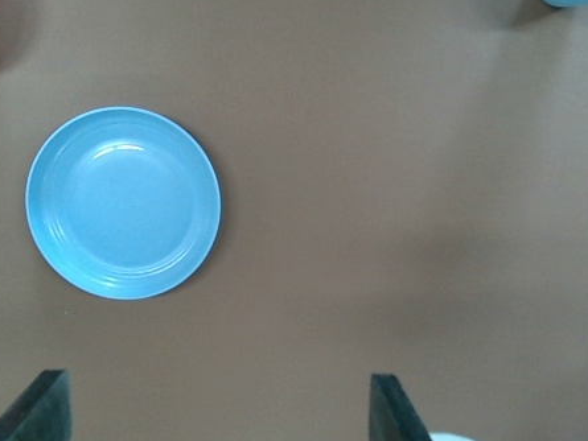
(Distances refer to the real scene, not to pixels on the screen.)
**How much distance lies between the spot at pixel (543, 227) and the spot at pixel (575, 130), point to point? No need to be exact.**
11 cm

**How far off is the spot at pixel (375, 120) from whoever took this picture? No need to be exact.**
54 cm

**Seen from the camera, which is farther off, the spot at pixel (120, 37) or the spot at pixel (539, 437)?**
the spot at pixel (539, 437)

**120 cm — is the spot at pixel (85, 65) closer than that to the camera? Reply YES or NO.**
YES

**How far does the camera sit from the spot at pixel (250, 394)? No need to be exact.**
57 cm

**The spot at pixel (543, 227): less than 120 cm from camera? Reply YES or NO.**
YES

